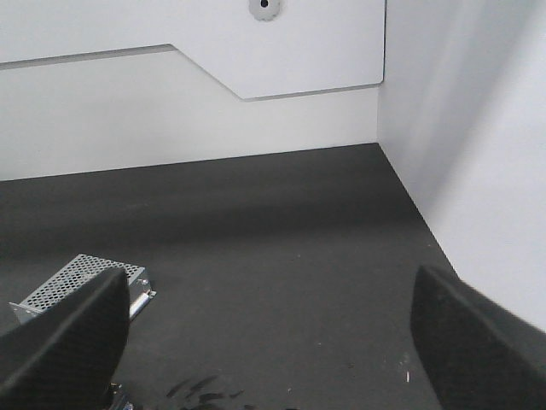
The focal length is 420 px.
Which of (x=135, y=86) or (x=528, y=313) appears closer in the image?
(x=528, y=313)

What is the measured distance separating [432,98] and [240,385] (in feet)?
1.340

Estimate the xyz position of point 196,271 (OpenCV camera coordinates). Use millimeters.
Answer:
(-100, 106, 569)

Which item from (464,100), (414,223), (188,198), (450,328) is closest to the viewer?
(450,328)

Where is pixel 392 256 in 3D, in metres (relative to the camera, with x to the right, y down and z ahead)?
(0.158, 0.084, 0.550)

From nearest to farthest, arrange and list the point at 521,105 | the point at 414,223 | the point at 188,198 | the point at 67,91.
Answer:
1. the point at 521,105
2. the point at 414,223
3. the point at 188,198
4. the point at 67,91

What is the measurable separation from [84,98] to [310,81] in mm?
425

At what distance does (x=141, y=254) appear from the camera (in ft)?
2.026

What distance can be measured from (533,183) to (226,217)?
1.447 feet

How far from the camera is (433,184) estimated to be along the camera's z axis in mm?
565

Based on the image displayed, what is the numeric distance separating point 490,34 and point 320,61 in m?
0.391

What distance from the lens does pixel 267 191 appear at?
737mm

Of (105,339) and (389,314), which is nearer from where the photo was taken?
(105,339)

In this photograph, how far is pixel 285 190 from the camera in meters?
0.736

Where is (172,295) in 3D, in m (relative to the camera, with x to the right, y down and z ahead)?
(-0.124, 0.130, 0.533)

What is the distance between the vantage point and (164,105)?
815 mm

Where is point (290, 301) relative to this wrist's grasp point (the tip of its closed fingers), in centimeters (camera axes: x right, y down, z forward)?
(2.3, 9.9, 38.1)

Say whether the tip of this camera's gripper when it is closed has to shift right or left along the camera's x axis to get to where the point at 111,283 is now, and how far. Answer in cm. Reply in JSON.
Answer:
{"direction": "left", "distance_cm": 3.9}

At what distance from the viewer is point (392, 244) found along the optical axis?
57.1 centimetres

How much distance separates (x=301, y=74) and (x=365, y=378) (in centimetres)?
53.4

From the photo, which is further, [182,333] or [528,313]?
[182,333]

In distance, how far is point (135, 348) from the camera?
0.468 metres

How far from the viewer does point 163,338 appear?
0.474m

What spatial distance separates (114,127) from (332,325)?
0.598 m

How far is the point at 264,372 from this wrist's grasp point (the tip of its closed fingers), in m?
0.335

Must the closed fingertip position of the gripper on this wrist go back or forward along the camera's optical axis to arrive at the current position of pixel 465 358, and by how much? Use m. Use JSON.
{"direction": "back", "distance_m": 0.028}

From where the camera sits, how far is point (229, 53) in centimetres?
74.3
